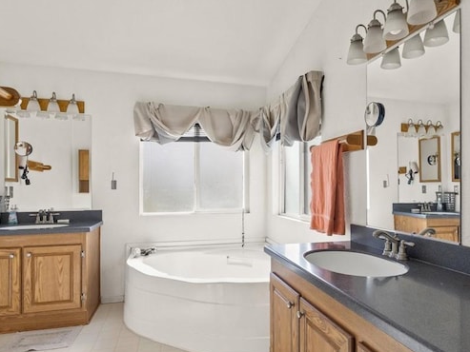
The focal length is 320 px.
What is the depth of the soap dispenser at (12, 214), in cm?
311.1
